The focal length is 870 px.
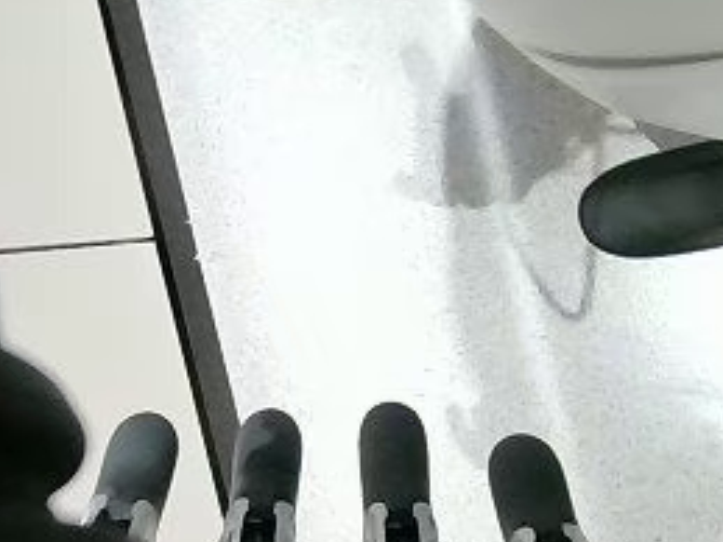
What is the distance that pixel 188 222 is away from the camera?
636 mm

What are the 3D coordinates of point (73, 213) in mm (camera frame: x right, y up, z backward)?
(-164, 33, -487)

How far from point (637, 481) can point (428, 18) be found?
13.74 inches

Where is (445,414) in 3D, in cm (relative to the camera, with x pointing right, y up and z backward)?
(6.0, -10.4, -63.3)

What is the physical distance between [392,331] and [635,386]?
0.547 feet

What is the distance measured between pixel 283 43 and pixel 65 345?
0.943 feet

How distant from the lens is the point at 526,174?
605 millimetres

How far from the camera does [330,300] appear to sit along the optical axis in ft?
2.089

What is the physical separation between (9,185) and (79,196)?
0.057 metres

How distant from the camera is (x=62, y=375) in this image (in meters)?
0.453

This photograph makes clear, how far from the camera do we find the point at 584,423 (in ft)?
2.026

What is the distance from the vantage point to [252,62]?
0.637 m

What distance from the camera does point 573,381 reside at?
61.6 centimetres

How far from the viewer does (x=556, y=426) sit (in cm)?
62.1

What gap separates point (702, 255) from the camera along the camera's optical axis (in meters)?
0.590

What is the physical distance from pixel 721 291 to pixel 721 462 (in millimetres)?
113

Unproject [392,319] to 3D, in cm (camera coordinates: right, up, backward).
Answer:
(2.3, -3.6, -63.2)

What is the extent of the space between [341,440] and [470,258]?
0.528 ft
